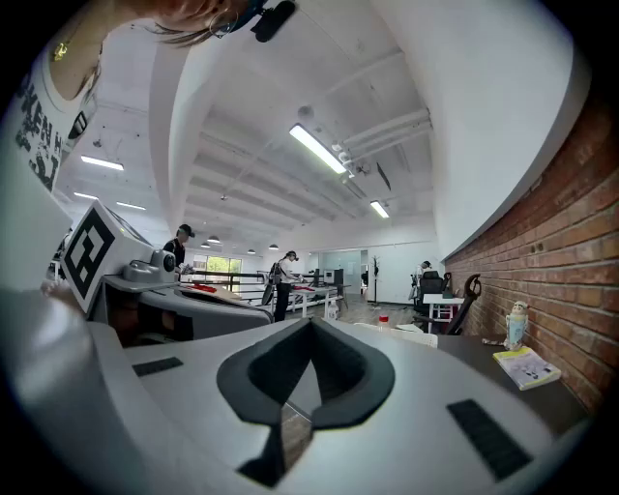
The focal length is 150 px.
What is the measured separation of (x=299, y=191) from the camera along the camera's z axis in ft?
14.670

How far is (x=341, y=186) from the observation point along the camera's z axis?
3894mm

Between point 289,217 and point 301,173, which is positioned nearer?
point 301,173

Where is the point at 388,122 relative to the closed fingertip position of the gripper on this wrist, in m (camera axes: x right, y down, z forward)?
(0.898, -1.498, 1.164)

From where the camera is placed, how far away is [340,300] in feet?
17.239

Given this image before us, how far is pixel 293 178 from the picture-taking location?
3.537 meters

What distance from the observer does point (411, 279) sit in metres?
4.165

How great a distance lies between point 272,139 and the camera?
191.4cm

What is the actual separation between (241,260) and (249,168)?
3.638 meters

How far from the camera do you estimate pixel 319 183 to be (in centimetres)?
379.4

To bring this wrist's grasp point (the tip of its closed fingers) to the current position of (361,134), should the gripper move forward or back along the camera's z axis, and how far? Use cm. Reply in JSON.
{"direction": "forward", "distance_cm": 142.8}

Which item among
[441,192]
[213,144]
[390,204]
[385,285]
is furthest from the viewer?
[385,285]

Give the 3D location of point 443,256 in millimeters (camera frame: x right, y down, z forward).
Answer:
(3084, 241, 2723)

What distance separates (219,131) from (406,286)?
20.774 ft

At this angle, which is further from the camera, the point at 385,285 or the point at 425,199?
the point at 385,285

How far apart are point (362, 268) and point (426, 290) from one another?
9.390 feet

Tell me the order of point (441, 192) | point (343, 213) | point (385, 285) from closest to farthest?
1. point (441, 192)
2. point (385, 285)
3. point (343, 213)

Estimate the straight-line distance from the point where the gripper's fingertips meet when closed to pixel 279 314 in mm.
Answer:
2798

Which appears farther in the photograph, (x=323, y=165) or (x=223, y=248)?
(x=223, y=248)

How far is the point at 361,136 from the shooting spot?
61.49 inches

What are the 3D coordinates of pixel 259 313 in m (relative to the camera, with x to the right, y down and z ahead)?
(-0.040, 0.052, 0.103)

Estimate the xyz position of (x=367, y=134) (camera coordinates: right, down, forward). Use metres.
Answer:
(0.701, -1.415, 1.516)

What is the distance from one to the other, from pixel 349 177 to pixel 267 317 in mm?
2781

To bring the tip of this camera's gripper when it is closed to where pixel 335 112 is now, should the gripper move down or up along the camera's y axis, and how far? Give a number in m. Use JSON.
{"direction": "up", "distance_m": 1.941}

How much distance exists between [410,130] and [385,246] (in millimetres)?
4217

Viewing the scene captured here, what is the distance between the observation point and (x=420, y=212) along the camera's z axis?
14.042 feet

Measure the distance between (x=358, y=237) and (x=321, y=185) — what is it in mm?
2720
